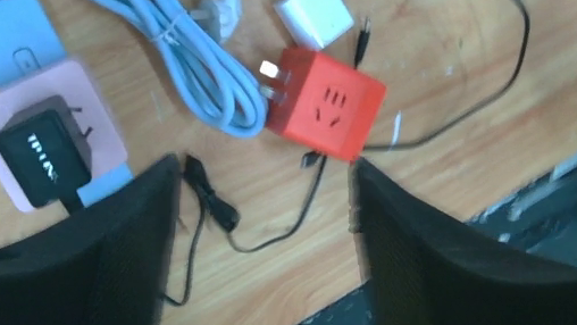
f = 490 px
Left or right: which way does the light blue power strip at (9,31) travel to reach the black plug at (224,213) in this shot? Right
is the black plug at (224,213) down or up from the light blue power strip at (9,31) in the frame Down
